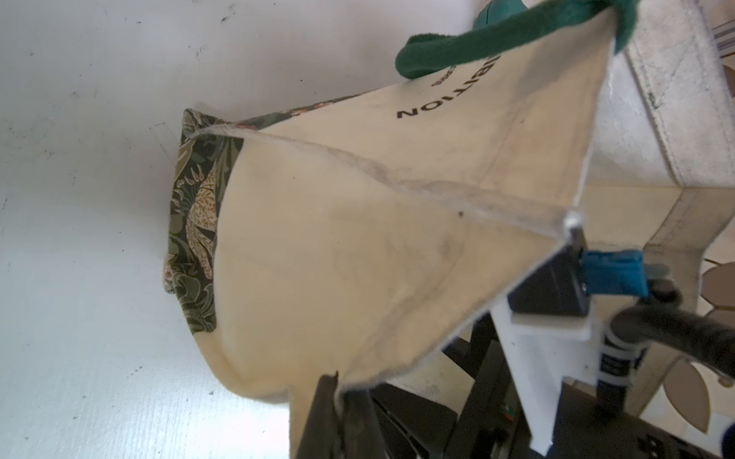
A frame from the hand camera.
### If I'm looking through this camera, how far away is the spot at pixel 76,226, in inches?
Maybe 7.5 inches.

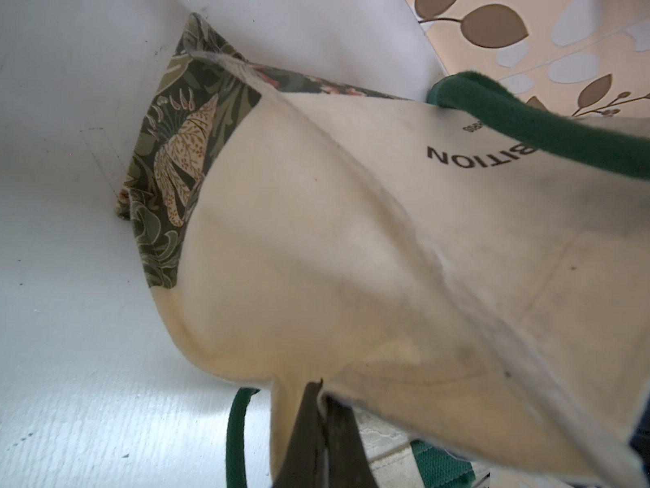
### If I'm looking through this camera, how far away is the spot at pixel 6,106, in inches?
Maybe 5.7 inches.

